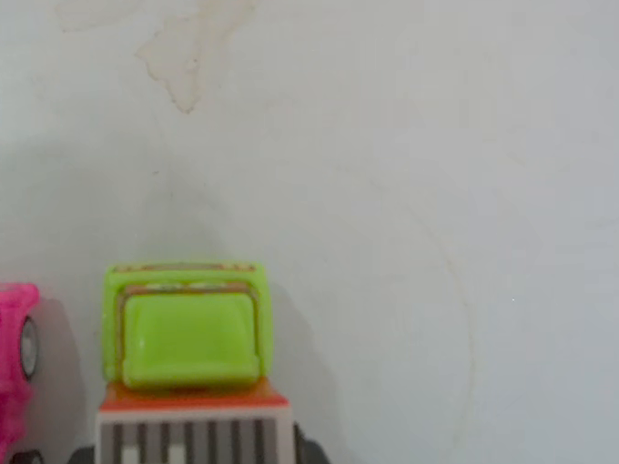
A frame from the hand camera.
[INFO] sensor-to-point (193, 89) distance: 0.129 m
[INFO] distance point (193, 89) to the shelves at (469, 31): 0.063 m
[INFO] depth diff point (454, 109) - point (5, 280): 0.021 m
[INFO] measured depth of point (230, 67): 0.132 m
